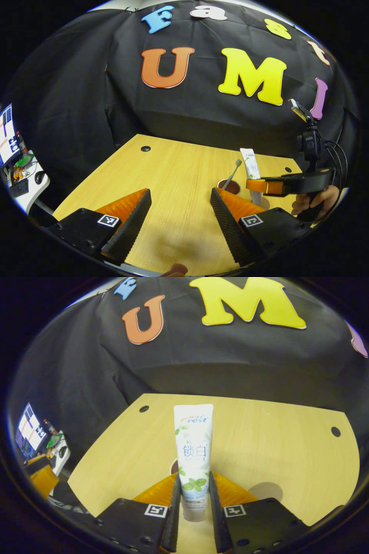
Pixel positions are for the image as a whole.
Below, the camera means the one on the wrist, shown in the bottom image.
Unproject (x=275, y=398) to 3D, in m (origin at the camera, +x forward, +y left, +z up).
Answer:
(0.406, -0.354, 0.079)

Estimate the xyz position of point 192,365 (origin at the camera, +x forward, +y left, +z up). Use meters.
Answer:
(0.485, -0.028, 0.229)

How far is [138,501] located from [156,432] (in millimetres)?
384

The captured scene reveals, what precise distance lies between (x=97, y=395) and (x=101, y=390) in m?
0.048

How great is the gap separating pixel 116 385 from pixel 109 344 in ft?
1.146

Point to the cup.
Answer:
[173, 467]

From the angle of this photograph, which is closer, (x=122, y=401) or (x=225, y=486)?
(x=225, y=486)

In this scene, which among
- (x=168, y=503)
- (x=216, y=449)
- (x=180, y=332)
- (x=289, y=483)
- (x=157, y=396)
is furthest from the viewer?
(x=157, y=396)

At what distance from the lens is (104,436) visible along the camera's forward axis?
0.530 m

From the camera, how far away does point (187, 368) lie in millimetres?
505

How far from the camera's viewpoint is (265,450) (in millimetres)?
281

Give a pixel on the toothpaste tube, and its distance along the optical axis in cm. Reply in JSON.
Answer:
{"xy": [194, 450], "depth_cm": 11.2}

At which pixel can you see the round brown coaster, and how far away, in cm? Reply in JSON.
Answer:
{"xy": [267, 491], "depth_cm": 19.3}

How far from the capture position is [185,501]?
0.115 metres

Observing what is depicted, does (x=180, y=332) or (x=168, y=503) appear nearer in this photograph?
(x=168, y=503)

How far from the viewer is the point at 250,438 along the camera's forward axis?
12.97 inches

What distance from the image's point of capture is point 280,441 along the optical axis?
282 mm

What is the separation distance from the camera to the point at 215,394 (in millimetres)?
533

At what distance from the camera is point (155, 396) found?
69.0 centimetres

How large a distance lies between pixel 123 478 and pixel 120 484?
27 mm
